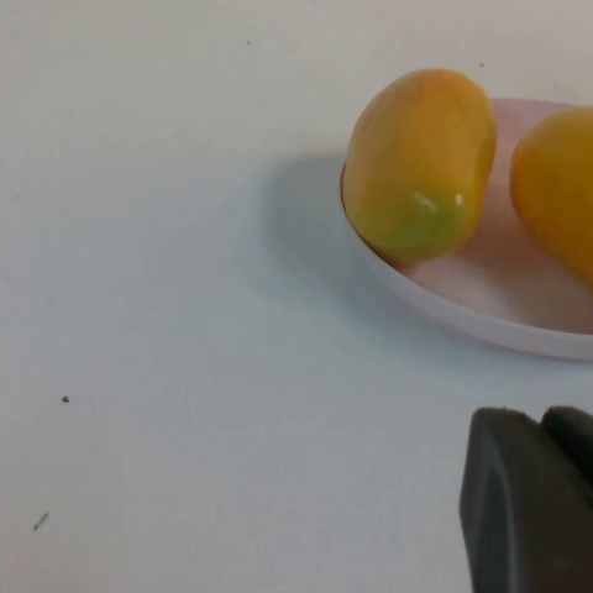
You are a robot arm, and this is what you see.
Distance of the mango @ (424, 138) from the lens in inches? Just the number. 11.5
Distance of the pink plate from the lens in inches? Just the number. 12.5
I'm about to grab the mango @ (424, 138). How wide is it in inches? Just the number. 2.3
